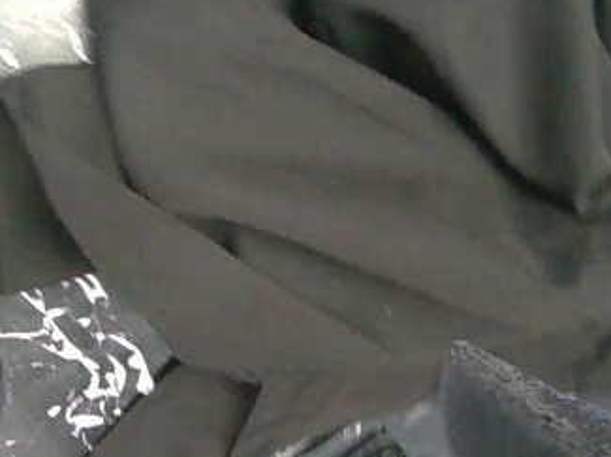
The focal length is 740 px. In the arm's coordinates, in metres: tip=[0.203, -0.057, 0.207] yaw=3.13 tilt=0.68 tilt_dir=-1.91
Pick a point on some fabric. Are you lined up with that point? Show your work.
Fabric: at (435, 91)
Where the gripper would land if lowered straight down: (139, 244)
Error right in the image ≈ 0.099 m
Error up in the image ≈ 0.053 m
Image right, in the arm's axes = (cos(yaw), sin(yaw)) = (cos(3.13), sin(3.13)) = (-1.000, 0.012)
Image up, in the arm's axes = (-sin(yaw), cos(yaw)) = (-0.012, -1.000)
Move = error right × image right + error up × image up = 0.099 × (-1.000, 0.012) + 0.053 × (-0.012, -1.000) = (-0.100, -0.052) m
New position = tip + move = (0.203, -0.057) + (-0.100, -0.052) = (0.103, -0.109) m
Distance to move = √((-0.100)² + (-0.052)²) = 0.113 m
Lined up (within 0.02 m)? 0.113 ≥ 0.02, so no
